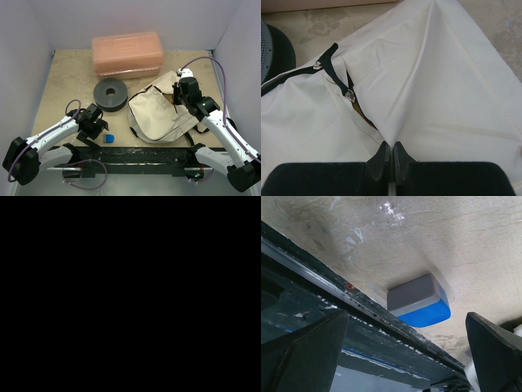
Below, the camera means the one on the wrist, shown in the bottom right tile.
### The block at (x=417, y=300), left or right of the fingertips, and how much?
right 0.8 centimetres

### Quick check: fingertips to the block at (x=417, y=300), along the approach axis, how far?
~1.2 centimetres

